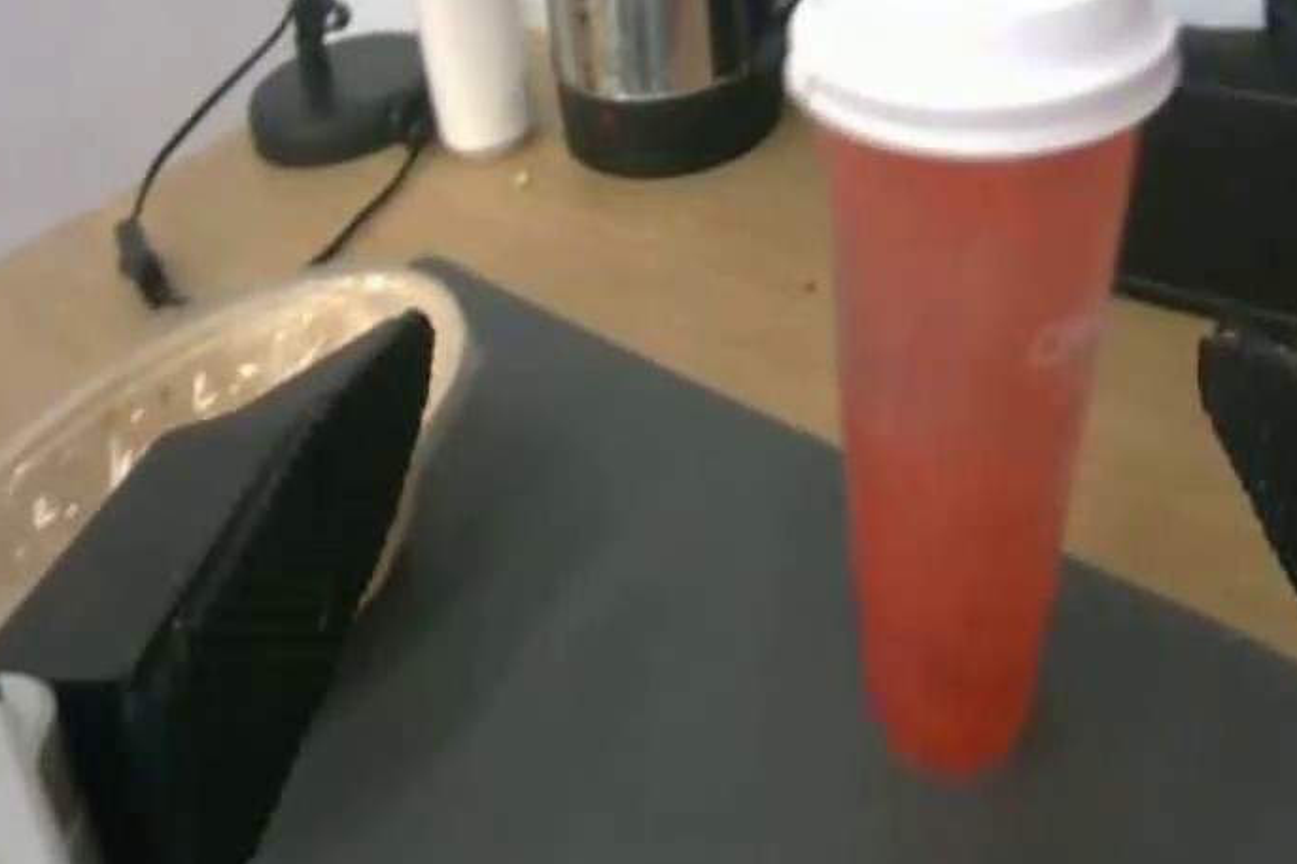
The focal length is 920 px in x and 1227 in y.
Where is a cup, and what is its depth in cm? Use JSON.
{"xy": [473, 38], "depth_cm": 59.9}
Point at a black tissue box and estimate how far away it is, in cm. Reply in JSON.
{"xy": [1256, 186], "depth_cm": 40.8}
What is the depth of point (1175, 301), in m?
0.445
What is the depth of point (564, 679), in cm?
33.0
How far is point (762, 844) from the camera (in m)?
0.281
